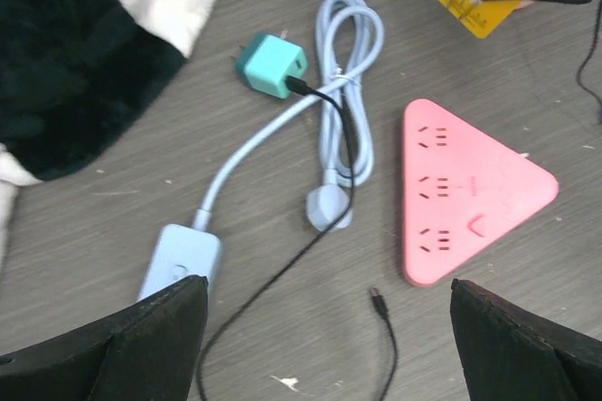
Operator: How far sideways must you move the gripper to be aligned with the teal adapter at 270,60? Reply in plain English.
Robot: It comes to 4.9 centimeters to the left.
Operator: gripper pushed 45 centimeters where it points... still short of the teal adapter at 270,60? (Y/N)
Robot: N
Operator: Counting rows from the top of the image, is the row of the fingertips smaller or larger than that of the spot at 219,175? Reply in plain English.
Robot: The row number is larger for the fingertips.
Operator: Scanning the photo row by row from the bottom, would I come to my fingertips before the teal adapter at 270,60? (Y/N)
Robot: Y.
